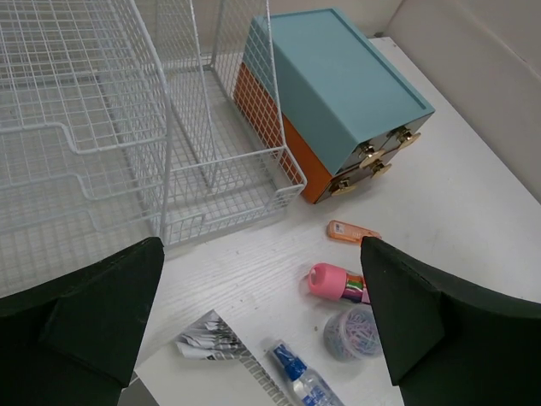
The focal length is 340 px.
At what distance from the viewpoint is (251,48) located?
1.537ft

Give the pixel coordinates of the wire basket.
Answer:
(210, 169)

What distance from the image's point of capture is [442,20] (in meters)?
0.725

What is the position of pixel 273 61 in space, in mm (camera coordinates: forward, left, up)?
(413, -4, 175)

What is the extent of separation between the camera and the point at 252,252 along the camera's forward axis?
439mm

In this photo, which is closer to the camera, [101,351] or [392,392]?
[101,351]

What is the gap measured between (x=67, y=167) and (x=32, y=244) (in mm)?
106

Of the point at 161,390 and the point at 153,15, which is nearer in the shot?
the point at 161,390

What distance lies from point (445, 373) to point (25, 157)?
491mm

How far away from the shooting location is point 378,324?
127mm

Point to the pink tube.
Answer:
[330,281]

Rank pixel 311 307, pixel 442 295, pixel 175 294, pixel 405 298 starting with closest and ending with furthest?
pixel 442 295 < pixel 405 298 < pixel 175 294 < pixel 311 307

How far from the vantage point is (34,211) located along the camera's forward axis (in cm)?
38.8

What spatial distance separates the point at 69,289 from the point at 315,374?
33.4cm

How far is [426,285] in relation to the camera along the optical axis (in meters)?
0.086

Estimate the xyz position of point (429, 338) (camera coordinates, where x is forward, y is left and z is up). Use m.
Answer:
(0.084, -0.041, -0.035)

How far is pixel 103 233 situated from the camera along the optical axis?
1.306 ft

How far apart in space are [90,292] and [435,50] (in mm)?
871

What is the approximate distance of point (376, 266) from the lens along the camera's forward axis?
0.419 ft
